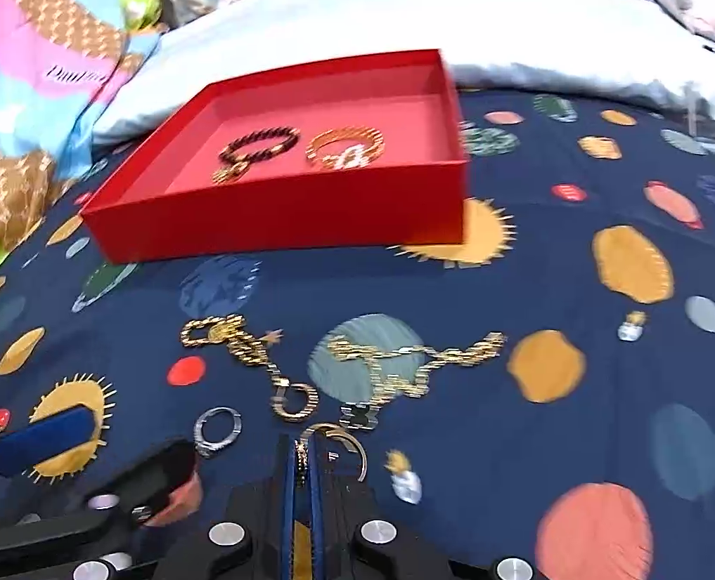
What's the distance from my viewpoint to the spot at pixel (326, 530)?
7.5 centimetres
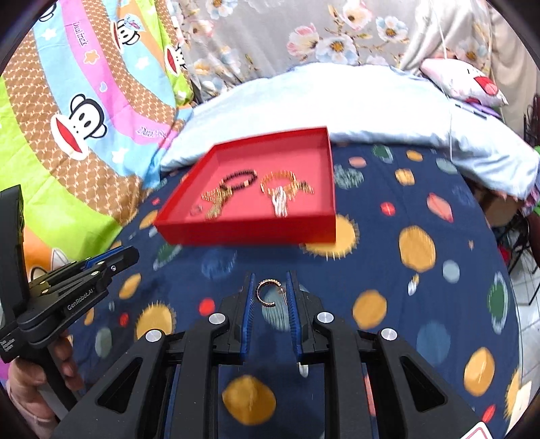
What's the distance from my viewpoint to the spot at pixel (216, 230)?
24.0 centimetres
